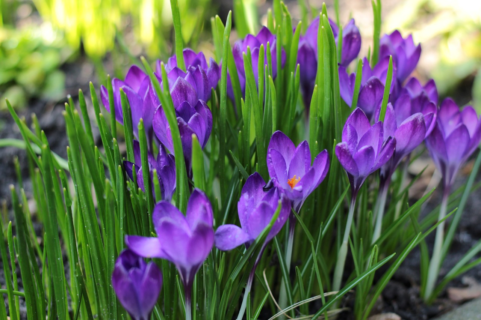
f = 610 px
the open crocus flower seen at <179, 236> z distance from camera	28.6 centimetres
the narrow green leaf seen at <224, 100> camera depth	36.7 centimetres
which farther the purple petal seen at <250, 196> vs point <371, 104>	Point <371, 104>
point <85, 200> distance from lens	34.2 centimetres
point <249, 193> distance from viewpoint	32.2 centimetres
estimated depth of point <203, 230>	28.4 centimetres
